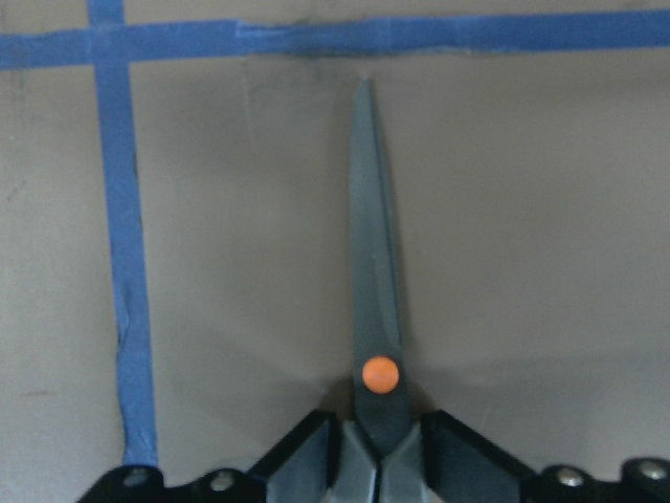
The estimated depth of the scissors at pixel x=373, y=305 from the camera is 14.0 centimetres.
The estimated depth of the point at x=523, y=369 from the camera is 14.2 centimetres.
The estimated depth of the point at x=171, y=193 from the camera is 14.0 centimetres.
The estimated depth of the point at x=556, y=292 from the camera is 13.9 centimetres.
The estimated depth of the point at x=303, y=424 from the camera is 12.5 centimetres.
